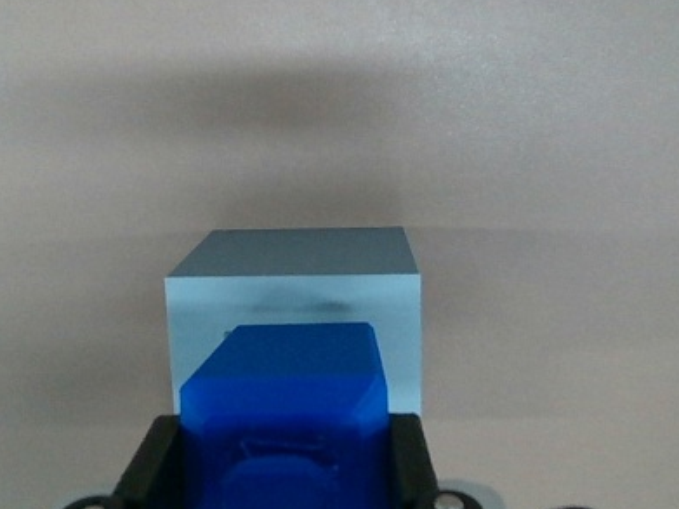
**which one is more distant the point at (x=634, y=160) or the point at (x=195, y=308)**
The point at (x=634, y=160).

**Tell me the distance from the viewpoint to the point at (x=450, y=39).**
Roughly 294 mm.

**Need depth of the point at (x=155, y=80) from the camera.**
Roughly 301 mm.

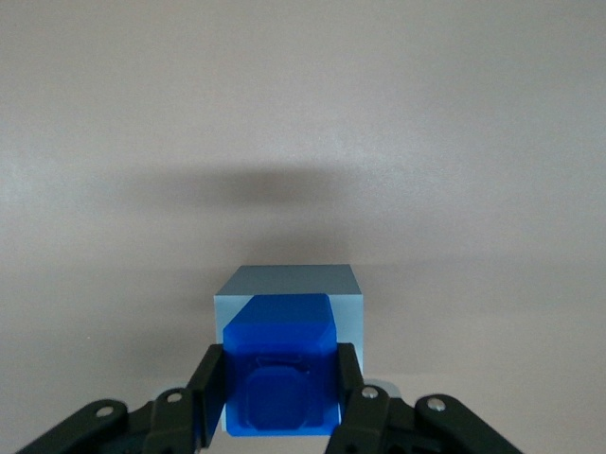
**Tell me the distance from the viewpoint to the point at (x=246, y=173).**
Roughly 294 mm.

**Need depth of the point at (x=592, y=340) from the camera.**
Roughly 306 mm.

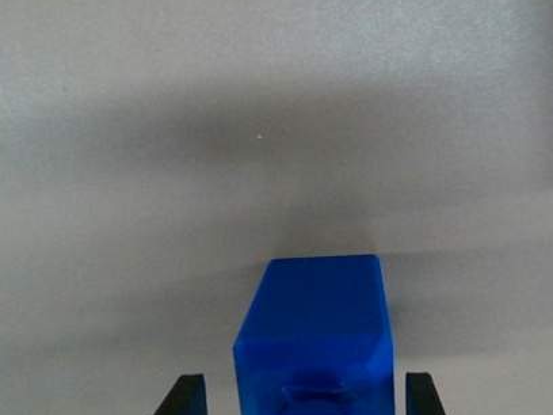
**Tell me the distance from the viewpoint to the point at (x=411, y=40).**
Roughly 190 mm.

**Need depth of the point at (x=208, y=117) from the camera.**
Roughly 208 mm.

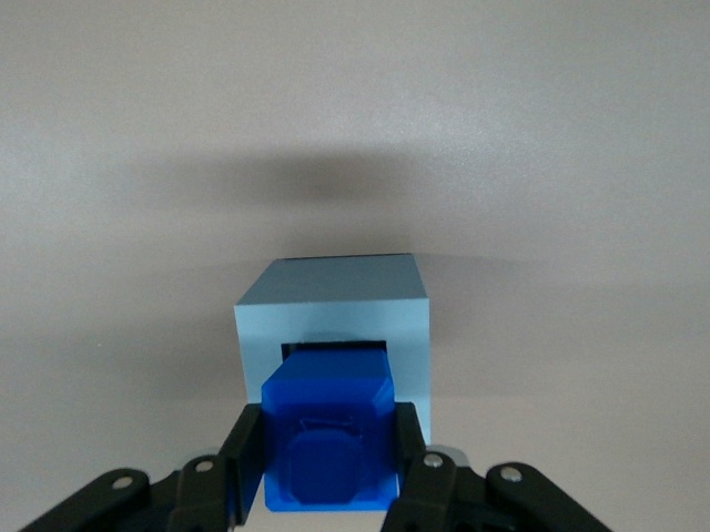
**Tell me the distance from the viewpoint to the point at (x=90, y=123).**
Roughly 269 mm.

**Need depth of the point at (x=369, y=298) from the camera.**
Roughly 204 mm.

